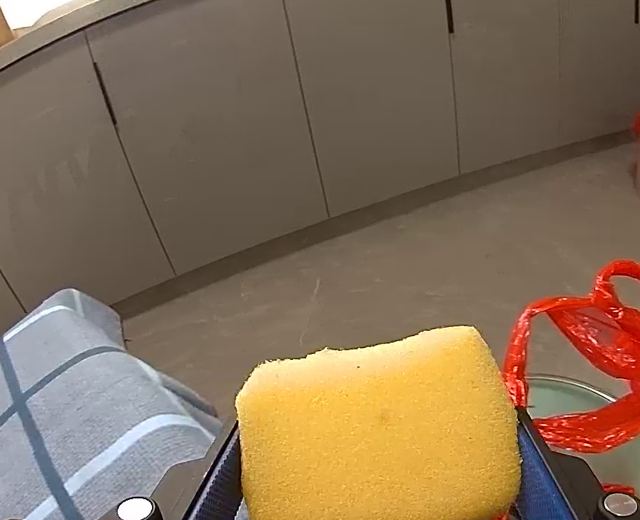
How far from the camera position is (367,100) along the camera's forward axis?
1.079m

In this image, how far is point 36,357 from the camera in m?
0.316

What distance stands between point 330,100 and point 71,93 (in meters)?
0.595

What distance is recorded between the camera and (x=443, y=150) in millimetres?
1221

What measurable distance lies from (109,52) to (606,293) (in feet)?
3.268

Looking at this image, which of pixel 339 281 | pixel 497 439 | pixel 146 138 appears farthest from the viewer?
pixel 339 281

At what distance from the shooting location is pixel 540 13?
1072 mm

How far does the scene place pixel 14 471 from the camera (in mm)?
226

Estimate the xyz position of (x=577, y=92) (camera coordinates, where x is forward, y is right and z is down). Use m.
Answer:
(1.249, 0.809, -0.563)

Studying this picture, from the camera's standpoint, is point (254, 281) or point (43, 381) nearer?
point (43, 381)

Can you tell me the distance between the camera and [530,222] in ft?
3.822

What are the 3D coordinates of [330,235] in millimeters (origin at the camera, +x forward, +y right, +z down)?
(1255, 28, -66)

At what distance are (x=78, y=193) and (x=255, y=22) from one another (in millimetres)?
542

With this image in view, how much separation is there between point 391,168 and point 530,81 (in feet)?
1.675

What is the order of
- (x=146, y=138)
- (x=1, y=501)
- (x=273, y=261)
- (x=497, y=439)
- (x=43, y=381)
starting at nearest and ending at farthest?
(x=497, y=439) < (x=1, y=501) < (x=43, y=381) < (x=146, y=138) < (x=273, y=261)

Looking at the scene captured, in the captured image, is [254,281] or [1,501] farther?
[254,281]

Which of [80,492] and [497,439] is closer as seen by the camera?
[497,439]

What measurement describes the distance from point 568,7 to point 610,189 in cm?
59.0

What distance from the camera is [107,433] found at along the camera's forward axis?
240 millimetres

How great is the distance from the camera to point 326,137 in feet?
3.600

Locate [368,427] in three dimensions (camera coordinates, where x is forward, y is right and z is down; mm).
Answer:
(100, 11, 38)

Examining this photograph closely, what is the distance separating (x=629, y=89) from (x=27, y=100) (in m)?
1.821

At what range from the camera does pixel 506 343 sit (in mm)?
855
